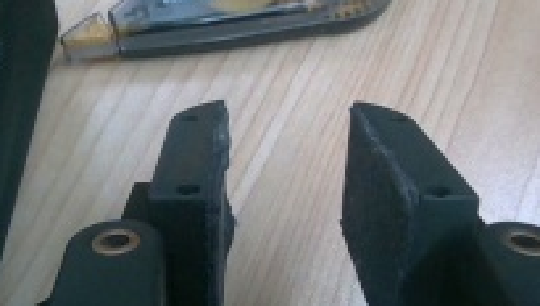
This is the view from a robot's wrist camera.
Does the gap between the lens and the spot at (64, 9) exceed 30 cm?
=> no
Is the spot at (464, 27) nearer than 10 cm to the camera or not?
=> no
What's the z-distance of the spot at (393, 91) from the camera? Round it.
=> approximately 16 cm
